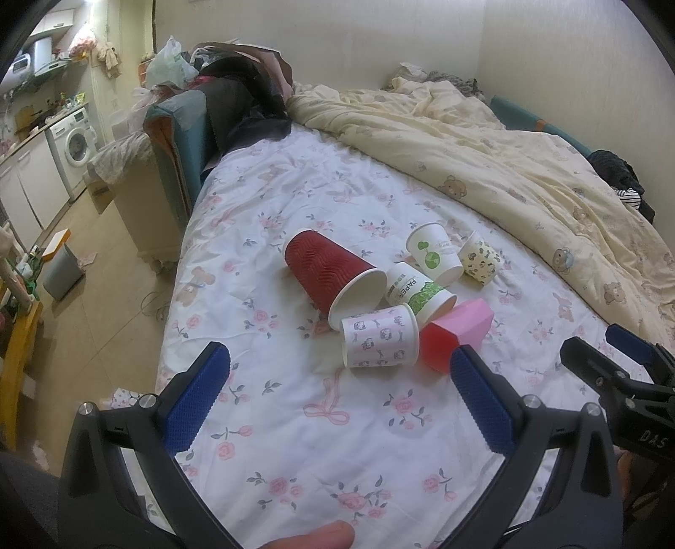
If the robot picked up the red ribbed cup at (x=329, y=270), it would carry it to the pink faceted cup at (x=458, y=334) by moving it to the right in the frame.
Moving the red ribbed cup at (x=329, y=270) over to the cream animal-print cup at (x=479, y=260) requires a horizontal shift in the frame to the right.
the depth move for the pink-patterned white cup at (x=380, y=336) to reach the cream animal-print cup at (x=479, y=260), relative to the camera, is farther
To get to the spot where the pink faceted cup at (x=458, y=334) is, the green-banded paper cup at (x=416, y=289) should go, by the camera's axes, 35 mm to the right, 44 mm down and 46 mm back.
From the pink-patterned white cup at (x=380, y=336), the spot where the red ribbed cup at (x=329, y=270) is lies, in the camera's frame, 49 mm to the left, 63 mm up and 37 mm forward.
